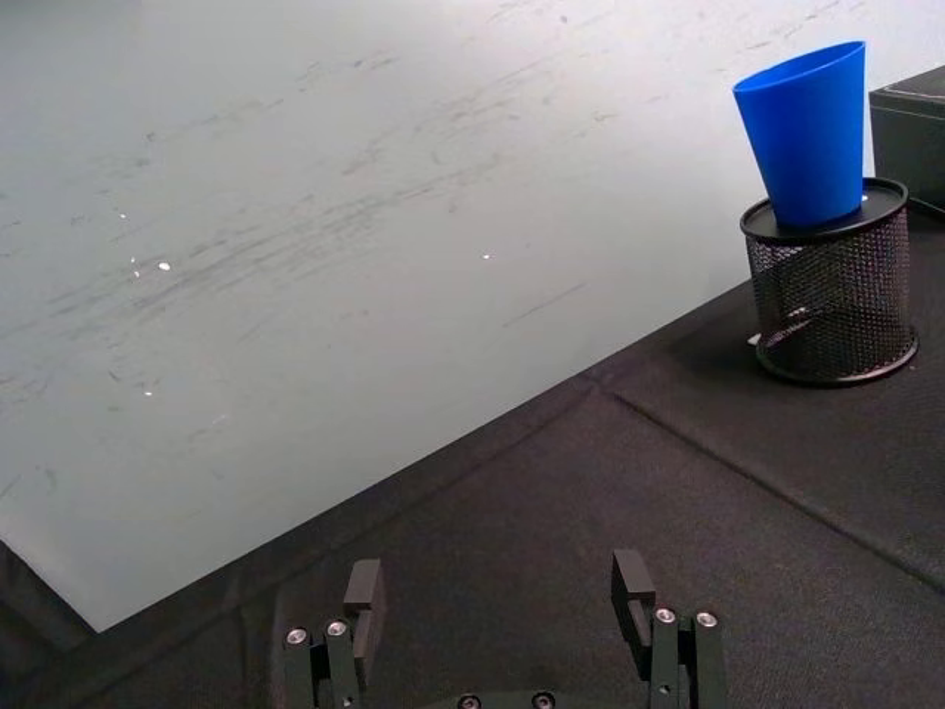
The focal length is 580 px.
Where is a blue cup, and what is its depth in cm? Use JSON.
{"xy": [802, 104], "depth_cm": 29.3}
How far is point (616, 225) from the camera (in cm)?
74.1
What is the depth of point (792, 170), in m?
0.315
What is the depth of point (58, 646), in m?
0.607
